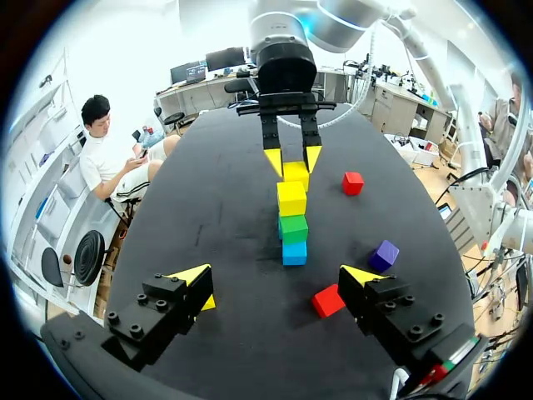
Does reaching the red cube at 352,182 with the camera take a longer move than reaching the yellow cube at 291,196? yes
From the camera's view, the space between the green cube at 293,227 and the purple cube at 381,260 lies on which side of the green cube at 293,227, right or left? right
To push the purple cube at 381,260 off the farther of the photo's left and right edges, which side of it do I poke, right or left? right
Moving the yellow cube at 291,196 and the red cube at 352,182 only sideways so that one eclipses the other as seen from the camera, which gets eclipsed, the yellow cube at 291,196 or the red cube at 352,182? the red cube
